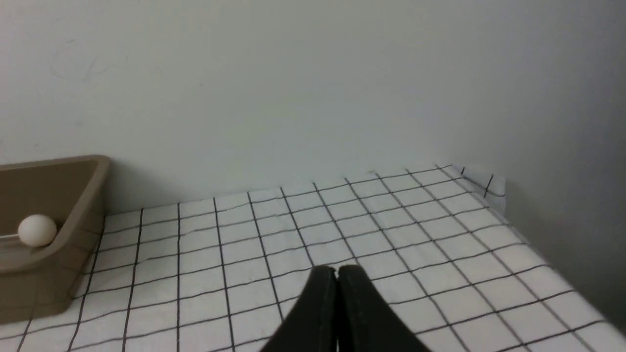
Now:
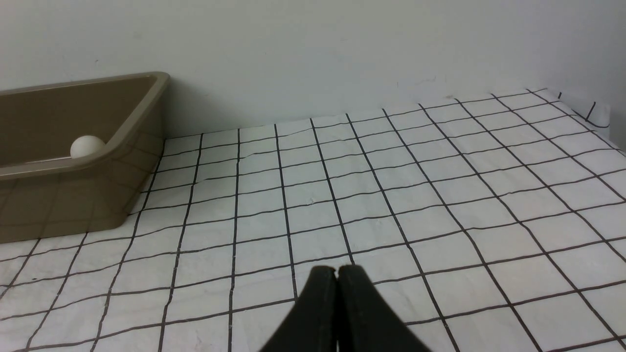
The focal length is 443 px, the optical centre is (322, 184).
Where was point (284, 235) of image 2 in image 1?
[225, 317]
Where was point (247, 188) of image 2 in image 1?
[189, 268]
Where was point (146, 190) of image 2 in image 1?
[89, 272]
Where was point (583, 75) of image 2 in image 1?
[480, 152]
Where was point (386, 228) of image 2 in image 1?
hidden
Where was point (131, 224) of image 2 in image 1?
[76, 309]
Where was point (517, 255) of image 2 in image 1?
[424, 328]
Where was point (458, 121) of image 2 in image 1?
[379, 196]
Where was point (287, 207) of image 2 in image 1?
[228, 286]
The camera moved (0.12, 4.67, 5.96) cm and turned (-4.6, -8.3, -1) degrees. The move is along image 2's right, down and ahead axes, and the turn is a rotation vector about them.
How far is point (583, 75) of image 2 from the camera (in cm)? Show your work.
Same point in image 1: (480, 152)
Lens distortion: small
With the camera's turn undone = (480, 152) rotated by (4.6, 8.3, 1) degrees = (560, 116)
Disparity in y = 116 - 75 = 41 px
Pixels from centre = 116 - 184 = -68 px
Depth = (focal length * move down - pixels from centre * move ahead) / disparity = (443 * 4.67 - (-68) * 5.96) / 41 = (2068.81 - (-405.28)) / 41 = 2474.09 / 41 = 60.3 cm
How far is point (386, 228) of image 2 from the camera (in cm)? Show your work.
Same point in image 1: hidden, so can't triangulate
Depth ~ 38.7 cm
